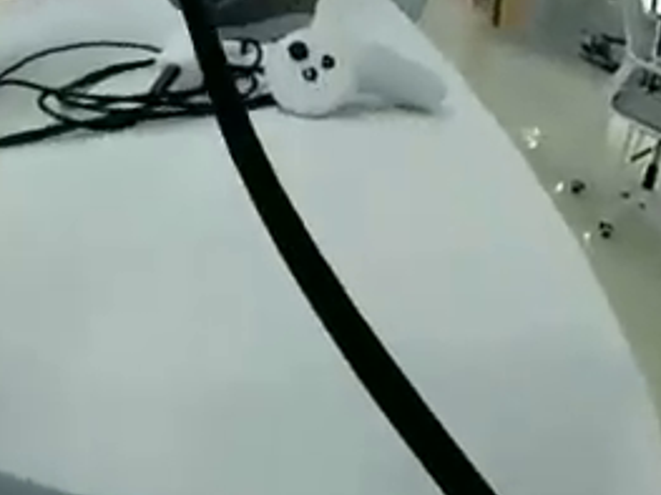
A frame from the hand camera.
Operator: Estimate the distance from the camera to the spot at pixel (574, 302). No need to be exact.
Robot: 223 millimetres
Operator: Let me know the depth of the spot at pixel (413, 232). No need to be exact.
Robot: 254 millimetres
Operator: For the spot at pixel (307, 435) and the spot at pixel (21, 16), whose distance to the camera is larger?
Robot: the spot at pixel (21, 16)
